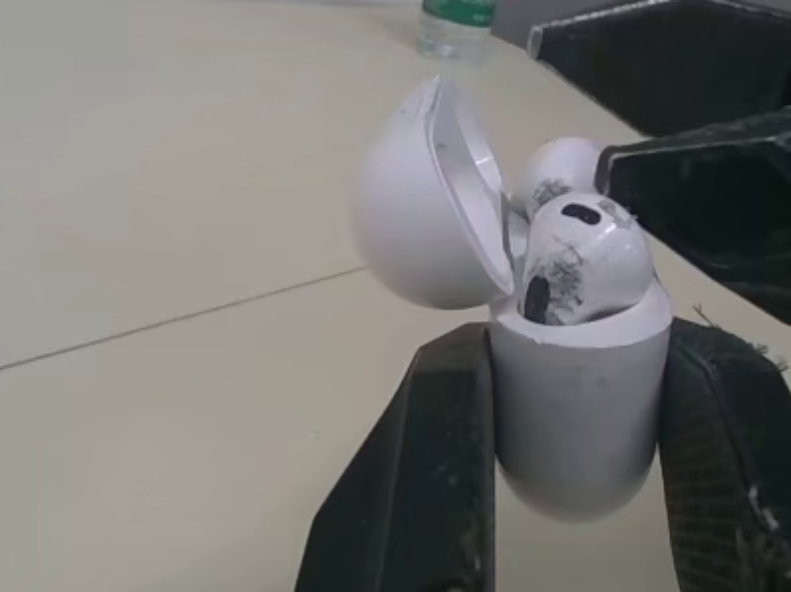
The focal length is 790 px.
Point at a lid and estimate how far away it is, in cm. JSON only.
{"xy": [434, 193], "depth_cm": 7.7}
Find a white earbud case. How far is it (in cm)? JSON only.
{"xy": [571, 404], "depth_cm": 8.0}
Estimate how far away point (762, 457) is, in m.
0.07
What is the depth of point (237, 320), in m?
0.28
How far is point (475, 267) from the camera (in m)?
0.08
